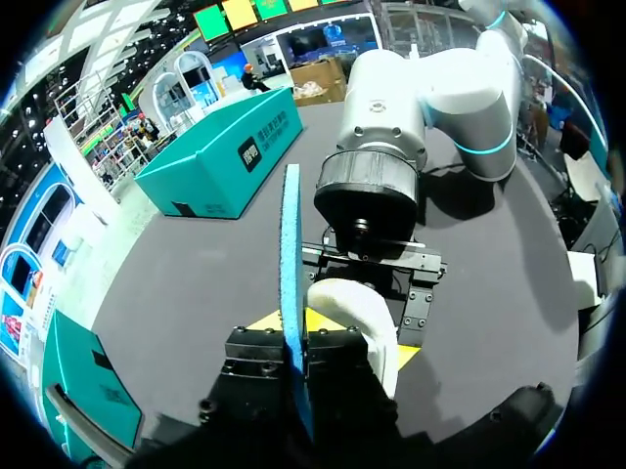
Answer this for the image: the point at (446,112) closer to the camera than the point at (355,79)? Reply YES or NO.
YES
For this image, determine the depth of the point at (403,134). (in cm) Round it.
Roughly 15 cm.
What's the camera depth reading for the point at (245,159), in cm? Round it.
Looks like 36 cm.
